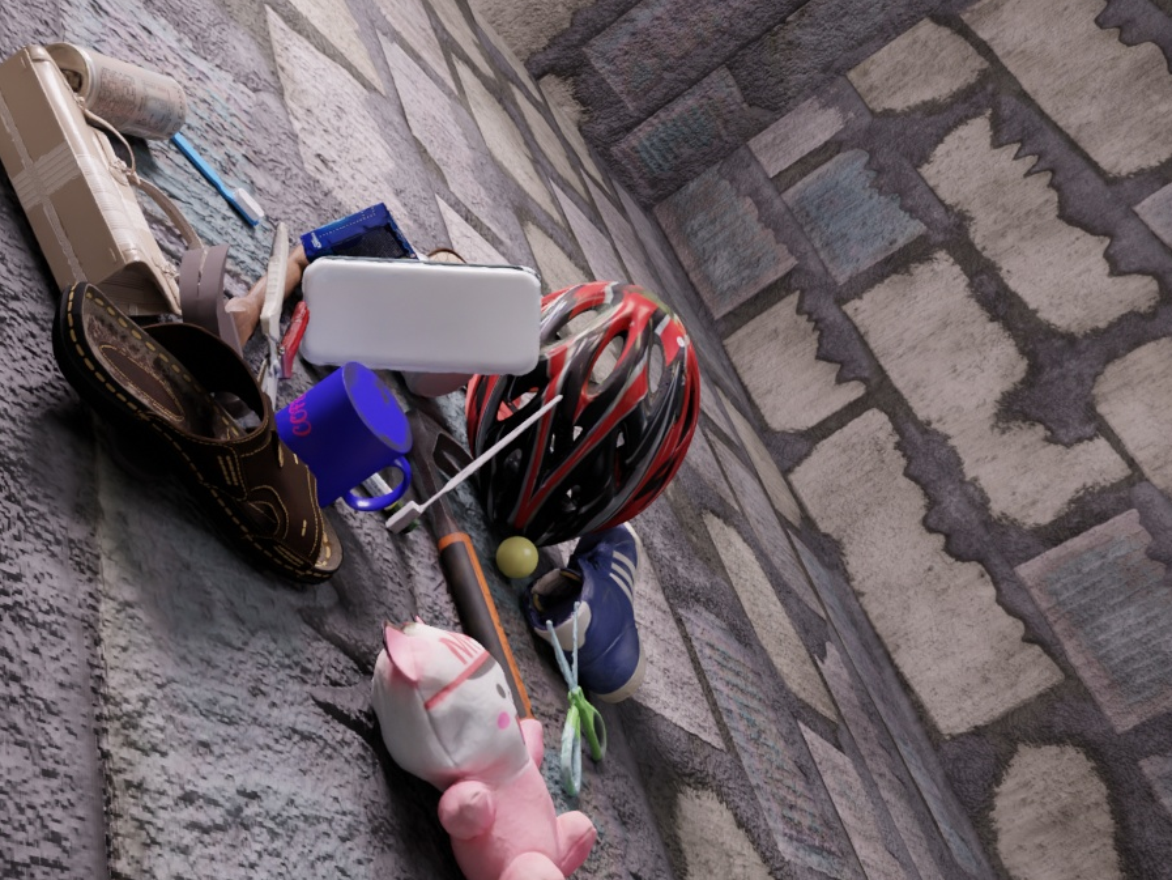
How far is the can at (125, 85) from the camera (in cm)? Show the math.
Opposite edges: (46, 50), (185, 99)
Physical size parallel to the image plane ≈ 11.5 cm
Size in the image = √((185 - 46)² + (99 - 50)²) = 147 px
Focal length ≈ 1200 px
Distance = focal length · physical size / size in the image = 1200 · 11.5 / 147 = 93.9 cm
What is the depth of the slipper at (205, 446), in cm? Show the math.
Opposite edges: (64, 290), (342, 561)
Physical size parallel to the image plane ≈ 24.5 cm
Size in the image = √((342 - 64)² + (561 - 290)²) = 388 px
Distance = focal length · physical size / size in the image = 1200 · 24.5 / 388 = 75.8 cm
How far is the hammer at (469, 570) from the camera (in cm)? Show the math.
Opposite edges: (447, 434), (519, 713)
Physical size parallel to the image plane ≈ 24.9 cm
Size in the image = √((519 - 447)² + (713 - 434)²) = 288 px
Distance = focal length · physical size / size in the image = 1200 · 24.9 / 288 = 103.8 cm
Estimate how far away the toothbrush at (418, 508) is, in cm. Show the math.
Opposite edges: (389, 531), (554, 397)
Physical size parallel to the image plane ≈ 17.0 cm
Size in the image = √((554 - 389)² + (531 - 397)²) = 213 px
Distance = focal length · physical size / size in the image = 1200 · 17.0 / 213 = 95.8 cm
